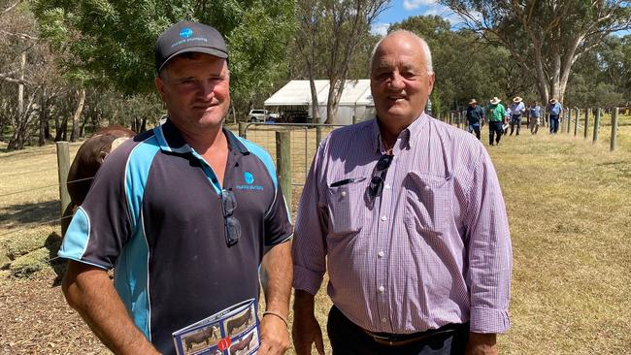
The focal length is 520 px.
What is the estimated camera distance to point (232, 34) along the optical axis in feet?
24.3

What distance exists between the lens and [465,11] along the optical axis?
112ft

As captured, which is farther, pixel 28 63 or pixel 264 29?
pixel 28 63

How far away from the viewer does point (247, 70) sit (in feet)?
26.6

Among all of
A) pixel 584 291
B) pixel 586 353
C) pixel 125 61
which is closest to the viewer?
pixel 586 353

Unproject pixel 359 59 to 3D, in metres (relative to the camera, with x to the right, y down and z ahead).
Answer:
(4.02, -10.75, 47.59)

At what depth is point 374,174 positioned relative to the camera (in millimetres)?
2170

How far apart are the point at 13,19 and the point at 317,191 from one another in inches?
1033

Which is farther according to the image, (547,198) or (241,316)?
(547,198)

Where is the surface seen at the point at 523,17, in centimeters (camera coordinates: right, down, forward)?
(1301, -997, 3262)

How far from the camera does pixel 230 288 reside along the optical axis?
6.19 feet

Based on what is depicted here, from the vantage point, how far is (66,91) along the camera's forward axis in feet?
102

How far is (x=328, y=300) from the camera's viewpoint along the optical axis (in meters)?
4.80

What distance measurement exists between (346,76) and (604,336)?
37497mm

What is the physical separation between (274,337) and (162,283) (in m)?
0.53

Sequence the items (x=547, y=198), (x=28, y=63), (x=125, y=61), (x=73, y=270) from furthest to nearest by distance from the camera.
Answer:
(x=28, y=63), (x=547, y=198), (x=125, y=61), (x=73, y=270)

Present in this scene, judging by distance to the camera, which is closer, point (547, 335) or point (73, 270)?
point (73, 270)

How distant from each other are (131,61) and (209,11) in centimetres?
126

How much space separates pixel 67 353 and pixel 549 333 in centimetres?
370

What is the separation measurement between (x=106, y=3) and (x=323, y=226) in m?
5.87

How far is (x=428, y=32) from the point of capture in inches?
2406

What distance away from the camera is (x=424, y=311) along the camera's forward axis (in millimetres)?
2053

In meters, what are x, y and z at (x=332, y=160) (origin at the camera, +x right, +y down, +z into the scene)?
(0.07, -0.07, 2.30)
